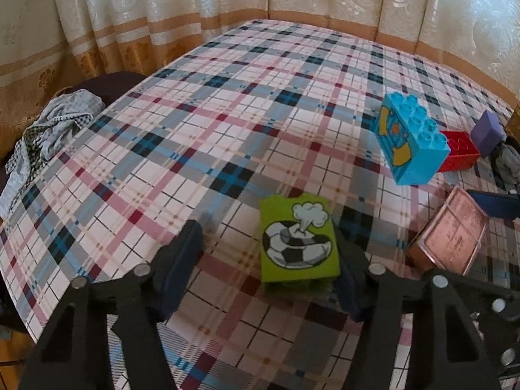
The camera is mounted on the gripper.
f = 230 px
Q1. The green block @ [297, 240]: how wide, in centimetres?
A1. About 3.1 cm.

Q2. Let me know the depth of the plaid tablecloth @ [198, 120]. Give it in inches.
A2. About 7.5 in.

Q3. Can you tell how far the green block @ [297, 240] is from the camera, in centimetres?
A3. About 8.9 cm.

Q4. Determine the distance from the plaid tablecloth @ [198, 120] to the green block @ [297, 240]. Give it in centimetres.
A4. About 14.1 cm.

